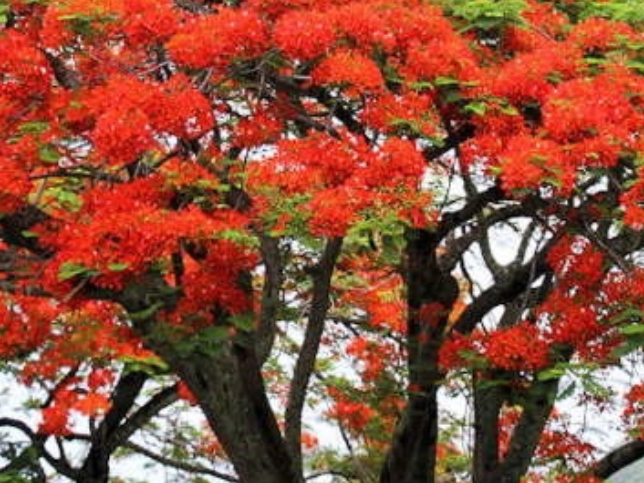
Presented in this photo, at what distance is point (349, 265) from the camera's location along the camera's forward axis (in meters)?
18.6

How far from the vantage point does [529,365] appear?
43.9 feet

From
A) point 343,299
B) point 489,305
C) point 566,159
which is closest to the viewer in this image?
point 566,159

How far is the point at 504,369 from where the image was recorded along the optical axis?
13738 millimetres

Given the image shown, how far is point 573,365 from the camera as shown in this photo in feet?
42.9

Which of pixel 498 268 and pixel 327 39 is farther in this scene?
pixel 498 268

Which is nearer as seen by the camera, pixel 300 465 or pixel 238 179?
pixel 238 179

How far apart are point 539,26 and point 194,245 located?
143 inches

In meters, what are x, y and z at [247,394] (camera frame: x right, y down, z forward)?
(-0.68, 1.40, 15.15)

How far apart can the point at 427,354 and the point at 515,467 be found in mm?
1391

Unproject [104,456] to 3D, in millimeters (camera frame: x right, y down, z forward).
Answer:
(-3037, 3016, 23275)

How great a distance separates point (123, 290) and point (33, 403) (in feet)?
32.0

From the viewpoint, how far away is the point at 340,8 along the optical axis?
43.3 ft

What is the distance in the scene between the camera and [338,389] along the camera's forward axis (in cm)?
2088

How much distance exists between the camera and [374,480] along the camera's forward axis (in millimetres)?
22017

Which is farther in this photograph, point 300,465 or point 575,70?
point 300,465

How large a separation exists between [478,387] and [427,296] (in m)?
1.73

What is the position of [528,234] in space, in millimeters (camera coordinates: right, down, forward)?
(2019, -71, 16227)

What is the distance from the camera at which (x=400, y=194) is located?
12.6 meters

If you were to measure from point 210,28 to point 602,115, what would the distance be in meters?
3.10

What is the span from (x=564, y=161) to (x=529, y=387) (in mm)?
2172

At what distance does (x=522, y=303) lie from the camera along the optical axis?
50.7 feet

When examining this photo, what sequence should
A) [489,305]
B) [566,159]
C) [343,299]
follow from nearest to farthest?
[566,159], [489,305], [343,299]
